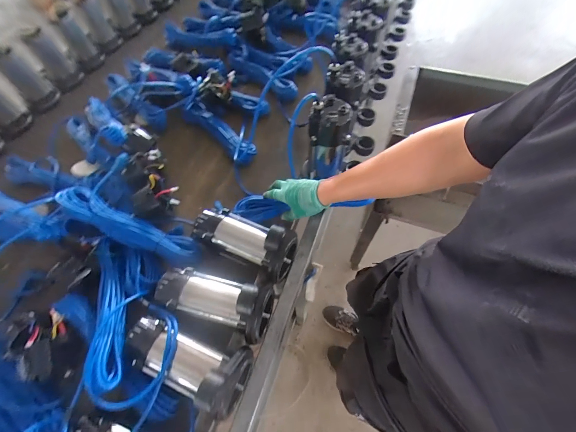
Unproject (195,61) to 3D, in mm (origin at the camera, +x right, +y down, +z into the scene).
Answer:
(-348, -583, 1016)

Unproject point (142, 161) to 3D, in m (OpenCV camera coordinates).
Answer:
(-0.396, -0.150, 0.731)

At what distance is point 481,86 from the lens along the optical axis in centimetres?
100.6

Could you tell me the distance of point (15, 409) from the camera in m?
0.484

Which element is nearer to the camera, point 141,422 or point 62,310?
point 141,422

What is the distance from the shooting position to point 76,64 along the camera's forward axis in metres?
1.051

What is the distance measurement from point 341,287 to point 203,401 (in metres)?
1.075

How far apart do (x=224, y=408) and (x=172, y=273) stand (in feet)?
0.889

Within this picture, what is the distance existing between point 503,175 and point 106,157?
2.932 ft

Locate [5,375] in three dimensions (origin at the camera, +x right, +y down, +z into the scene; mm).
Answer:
(-545, 308, 519)

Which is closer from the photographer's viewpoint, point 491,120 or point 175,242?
point 491,120

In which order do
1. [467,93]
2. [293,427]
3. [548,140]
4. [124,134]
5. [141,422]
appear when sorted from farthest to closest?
[293,427] → [467,93] → [124,134] → [141,422] → [548,140]

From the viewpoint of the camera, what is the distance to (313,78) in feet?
3.208

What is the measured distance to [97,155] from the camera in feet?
2.478

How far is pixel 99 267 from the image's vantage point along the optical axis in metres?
0.612

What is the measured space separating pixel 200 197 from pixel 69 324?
0.401 m

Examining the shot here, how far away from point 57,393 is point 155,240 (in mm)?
330

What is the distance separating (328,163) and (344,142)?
0.131 meters

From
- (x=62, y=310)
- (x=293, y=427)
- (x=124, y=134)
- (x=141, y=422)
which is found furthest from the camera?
(x=293, y=427)

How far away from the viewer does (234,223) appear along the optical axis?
62.6cm

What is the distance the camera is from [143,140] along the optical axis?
79.2cm

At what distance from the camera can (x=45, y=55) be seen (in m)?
0.956

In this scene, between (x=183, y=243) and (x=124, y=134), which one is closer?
(x=183, y=243)
